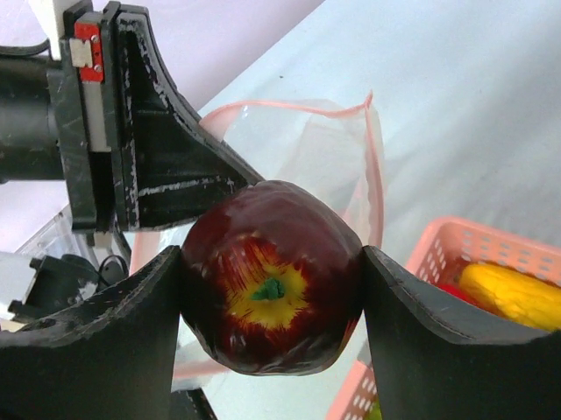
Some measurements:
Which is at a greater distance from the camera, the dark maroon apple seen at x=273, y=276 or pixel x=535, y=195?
Pixel x=535, y=195
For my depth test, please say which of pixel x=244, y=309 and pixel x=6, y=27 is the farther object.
Pixel x=6, y=27
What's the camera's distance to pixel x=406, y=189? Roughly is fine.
446 mm
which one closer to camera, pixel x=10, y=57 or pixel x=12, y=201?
Pixel x=10, y=57
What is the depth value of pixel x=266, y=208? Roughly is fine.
119 mm
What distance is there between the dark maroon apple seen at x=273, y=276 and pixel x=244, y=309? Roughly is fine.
12 mm
